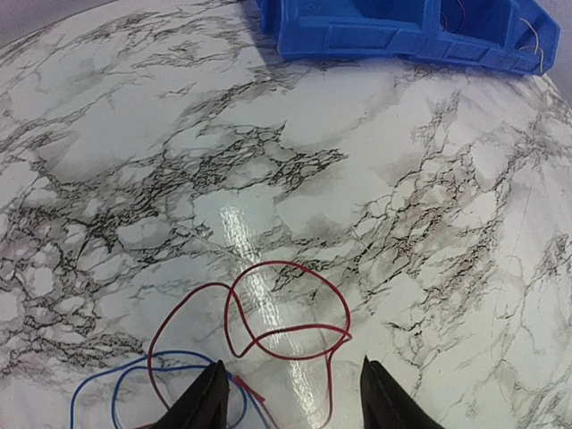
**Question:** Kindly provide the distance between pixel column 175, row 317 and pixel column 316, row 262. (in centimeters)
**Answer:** 10.1 cm.

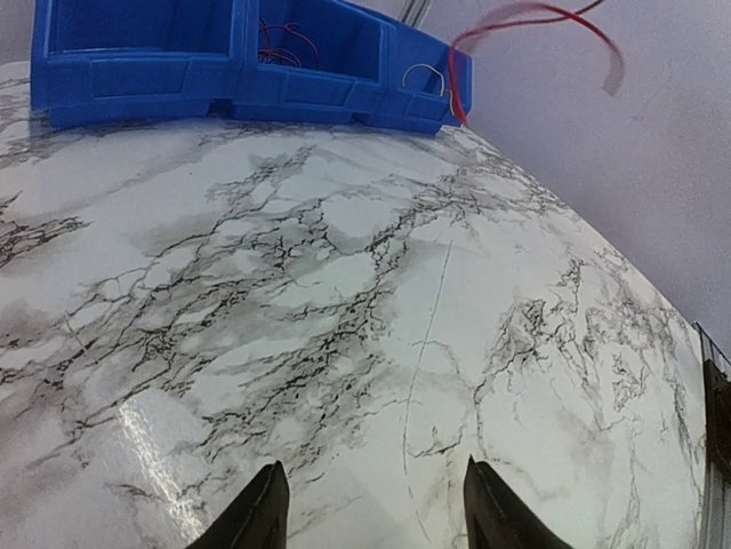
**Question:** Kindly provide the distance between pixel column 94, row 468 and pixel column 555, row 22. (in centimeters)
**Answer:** 71.8 cm.

